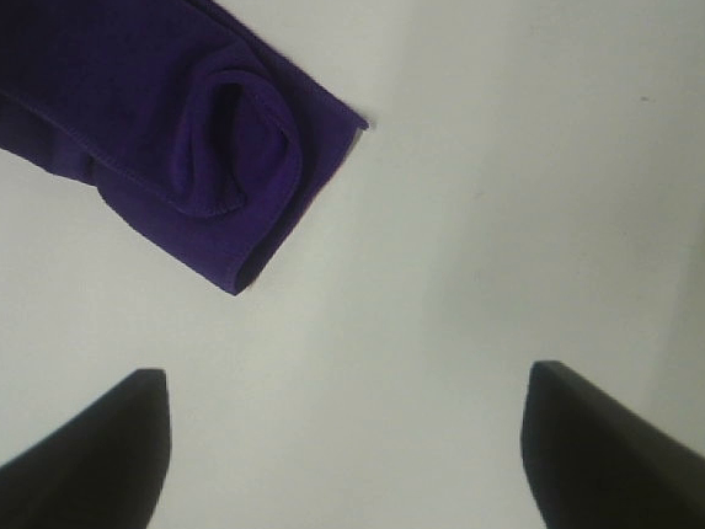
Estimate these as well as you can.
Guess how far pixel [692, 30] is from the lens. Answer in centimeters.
28.8
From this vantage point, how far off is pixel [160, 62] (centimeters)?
29.7
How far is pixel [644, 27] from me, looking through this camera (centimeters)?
29.0
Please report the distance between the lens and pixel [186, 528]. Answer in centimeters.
33.5
